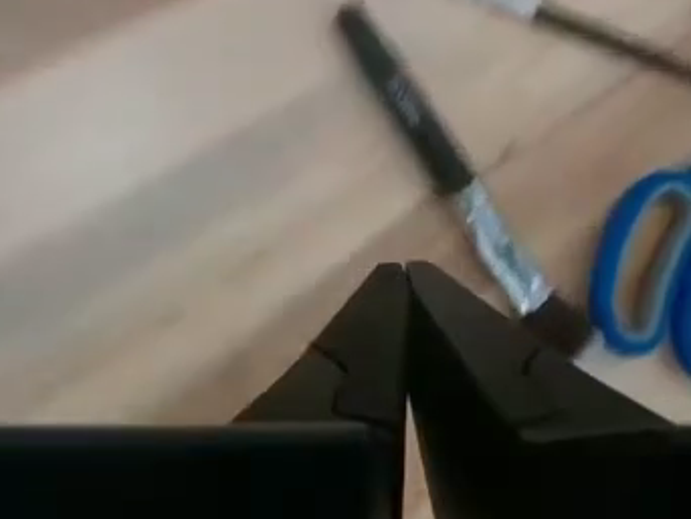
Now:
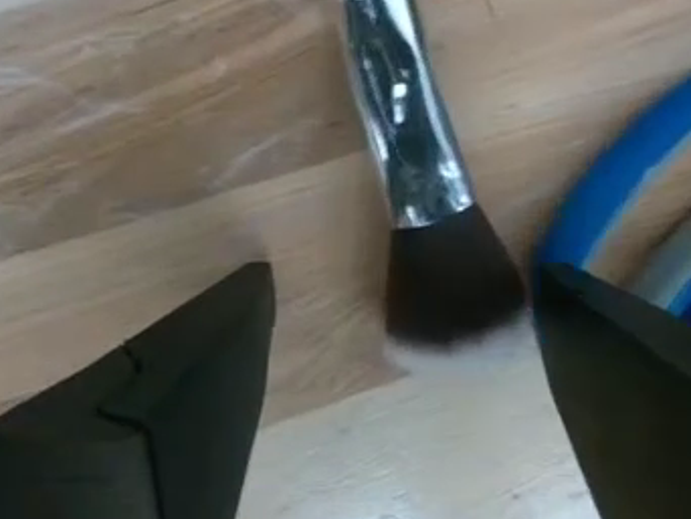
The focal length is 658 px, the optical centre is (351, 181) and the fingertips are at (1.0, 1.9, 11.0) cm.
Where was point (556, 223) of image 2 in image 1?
[591, 290]
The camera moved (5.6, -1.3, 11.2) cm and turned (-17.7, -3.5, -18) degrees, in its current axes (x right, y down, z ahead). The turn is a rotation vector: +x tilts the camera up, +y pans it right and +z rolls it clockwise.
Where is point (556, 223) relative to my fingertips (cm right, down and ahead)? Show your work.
Match in image 1: (591, 290)
Lens distortion: small
Without the rotation = (591, 290) rotated by (17.7, 3.5, 18) degrees = (618, 164)
Parallax in x = 618 − 556 = 62 px
Pixels from centre = 618 − 351 = 267 px
Depth = (focal length × move right − pixels from centre × move ahead) ÷ parallax = (658 × 5.6 − 267 × 11.2) ÷ 62 = (3684.8 − 2990.4) ÷ 62 = 694.4 ÷ 62 = 11.2 cm
Right of the camera = (x − centre x) × depth ÷ focal length = (556 − 351) × 11.2 ÷ 658 = 3.5 cm
Down from the camera = (y − centre y) × depth ÷ focal length = (223 − 181) × 11.2 ÷ 658 = 0.7 cm
Offset = (right, down, depth) − fingertips = (3.5, 0.7, 11.2) − (1.0, 1.9, 11.0) = (2.5, -1.2, 0.2) cm
Between the fingers? maybe
